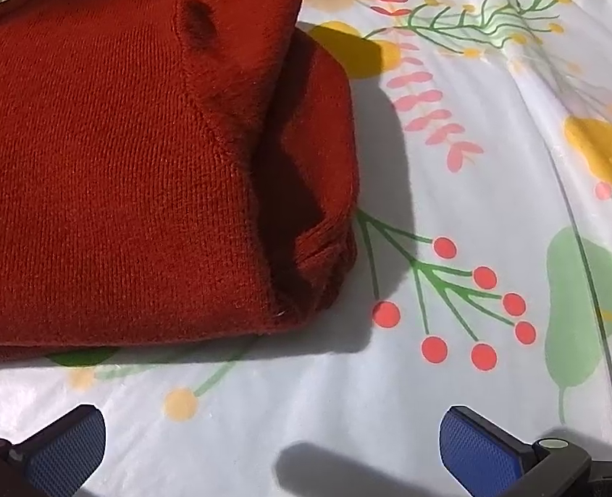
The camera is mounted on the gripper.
Input: Distance of pixel (382, 184) from the lens?
Output: Around 268 mm
Input: From the camera's point of view, which is nearer: pixel (473, 214) or pixel (122, 171)?
Output: Pixel (122, 171)
Input: please estimate depth for pixel (12, 475)
Output: Around 72 mm
Input: depth from camera for pixel (262, 55)
Output: Around 243 mm
Input: pixel (331, 186) vs pixel (539, 189), which is further away
Output: Pixel (539, 189)
